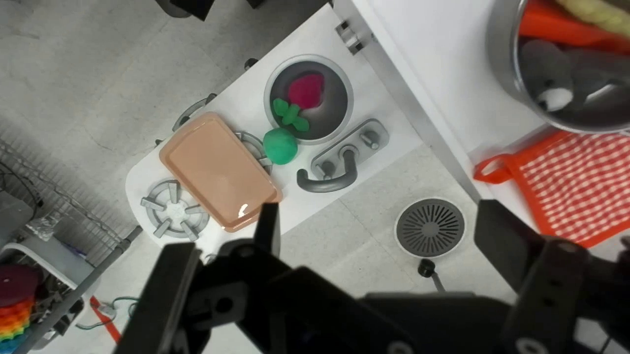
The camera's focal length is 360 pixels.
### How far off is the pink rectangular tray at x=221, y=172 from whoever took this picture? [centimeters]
69.7 cm

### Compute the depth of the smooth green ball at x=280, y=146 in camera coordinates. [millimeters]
648 mm

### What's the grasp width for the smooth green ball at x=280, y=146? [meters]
0.068 m

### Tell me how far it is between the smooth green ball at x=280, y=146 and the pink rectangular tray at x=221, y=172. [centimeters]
13.6 cm

